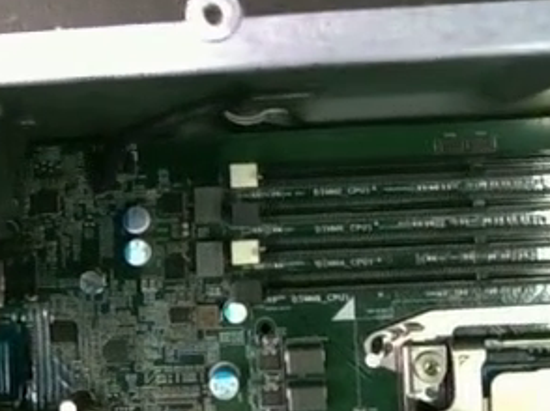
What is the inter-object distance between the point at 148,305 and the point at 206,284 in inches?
0.71

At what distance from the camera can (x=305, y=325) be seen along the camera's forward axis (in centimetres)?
21.7

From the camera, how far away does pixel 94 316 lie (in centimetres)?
21.7

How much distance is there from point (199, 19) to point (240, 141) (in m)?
0.15

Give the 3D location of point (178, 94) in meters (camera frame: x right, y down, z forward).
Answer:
(-0.022, -0.025, 0.166)

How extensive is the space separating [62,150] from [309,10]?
163 mm

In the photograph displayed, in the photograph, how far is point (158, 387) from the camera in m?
0.22

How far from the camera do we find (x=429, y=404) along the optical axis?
0.21m

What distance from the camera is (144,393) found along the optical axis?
0.712ft

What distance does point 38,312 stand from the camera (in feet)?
0.71

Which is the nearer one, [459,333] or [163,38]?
[163,38]

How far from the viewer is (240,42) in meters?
0.07

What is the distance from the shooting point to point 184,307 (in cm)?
21.7

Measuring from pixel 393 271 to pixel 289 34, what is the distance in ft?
0.51

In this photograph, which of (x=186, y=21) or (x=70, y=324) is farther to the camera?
(x=70, y=324)

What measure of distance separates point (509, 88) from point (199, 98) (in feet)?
0.26

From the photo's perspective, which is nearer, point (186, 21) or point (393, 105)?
point (186, 21)

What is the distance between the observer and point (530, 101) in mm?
204

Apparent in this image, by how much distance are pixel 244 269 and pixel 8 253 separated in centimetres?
6.6

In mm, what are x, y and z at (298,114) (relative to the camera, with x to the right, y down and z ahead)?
(6, -25, 207)

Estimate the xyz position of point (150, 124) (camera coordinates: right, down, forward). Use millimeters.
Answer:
(-34, -22, 198)
